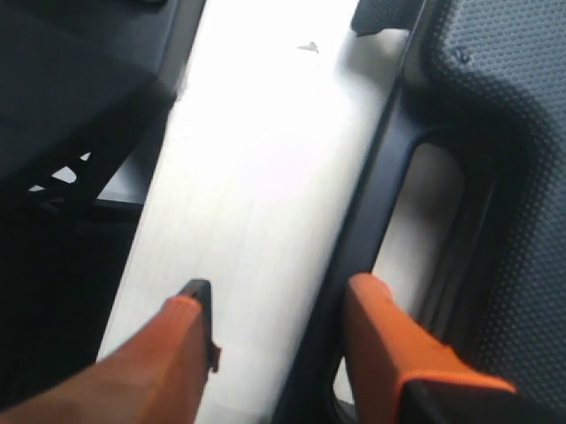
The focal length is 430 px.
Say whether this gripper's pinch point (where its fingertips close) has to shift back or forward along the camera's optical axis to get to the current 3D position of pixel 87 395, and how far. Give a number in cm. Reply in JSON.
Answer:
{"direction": "back", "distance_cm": 5.6}

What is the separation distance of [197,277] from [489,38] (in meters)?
0.13

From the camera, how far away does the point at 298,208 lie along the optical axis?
0.596 ft

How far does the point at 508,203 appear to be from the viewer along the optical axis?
129mm

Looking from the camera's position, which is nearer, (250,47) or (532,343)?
(532,343)

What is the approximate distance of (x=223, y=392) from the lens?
17.3cm

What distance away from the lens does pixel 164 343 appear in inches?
3.23

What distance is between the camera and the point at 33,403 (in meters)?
0.06

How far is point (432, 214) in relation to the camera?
0.18m

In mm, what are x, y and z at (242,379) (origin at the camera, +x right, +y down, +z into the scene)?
(-15, 73, 173)

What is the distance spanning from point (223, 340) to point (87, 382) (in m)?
0.11

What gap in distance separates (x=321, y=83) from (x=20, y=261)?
0.28m

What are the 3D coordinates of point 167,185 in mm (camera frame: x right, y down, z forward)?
(-49, -3, 186)

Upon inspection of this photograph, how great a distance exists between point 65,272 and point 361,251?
12.15 inches

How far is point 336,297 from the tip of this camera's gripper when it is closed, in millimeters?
24

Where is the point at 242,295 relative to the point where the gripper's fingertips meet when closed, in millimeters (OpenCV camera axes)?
(-15, 10, 57)

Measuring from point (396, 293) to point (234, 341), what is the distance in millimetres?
67

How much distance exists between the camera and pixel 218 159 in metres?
0.19

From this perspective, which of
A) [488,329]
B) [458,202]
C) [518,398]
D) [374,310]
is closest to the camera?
[518,398]

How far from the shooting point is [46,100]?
18.9 centimetres

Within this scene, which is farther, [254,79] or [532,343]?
[254,79]

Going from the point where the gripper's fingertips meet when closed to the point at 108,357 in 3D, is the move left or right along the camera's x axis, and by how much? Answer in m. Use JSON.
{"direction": "left", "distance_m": 0.030}

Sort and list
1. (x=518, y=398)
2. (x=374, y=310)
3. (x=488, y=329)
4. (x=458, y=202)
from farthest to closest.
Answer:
(x=458, y=202)
(x=488, y=329)
(x=374, y=310)
(x=518, y=398)

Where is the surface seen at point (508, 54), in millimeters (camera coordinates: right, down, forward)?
(65, -40, 126)

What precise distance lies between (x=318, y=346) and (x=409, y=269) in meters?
0.06

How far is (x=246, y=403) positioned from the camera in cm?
17.2
